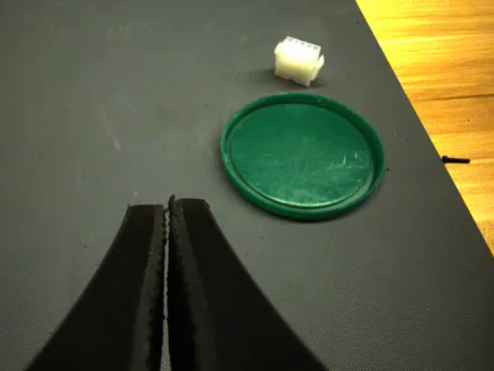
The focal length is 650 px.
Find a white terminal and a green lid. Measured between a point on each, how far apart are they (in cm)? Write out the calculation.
White terminal: at (297, 61), depth ≈ 36.9 cm
Green lid: at (303, 154), depth ≈ 33.4 cm
Offset across the image ≈ 5.2 cm
Depth offset = 36.9 − 33.4 = 3.5 cm
Distance = √(offset across the image² + depth offset²) = √(5.2² + 3.5²) = 6.3 cm
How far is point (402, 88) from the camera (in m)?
0.365
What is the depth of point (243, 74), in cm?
38.3
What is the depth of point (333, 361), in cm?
26.0
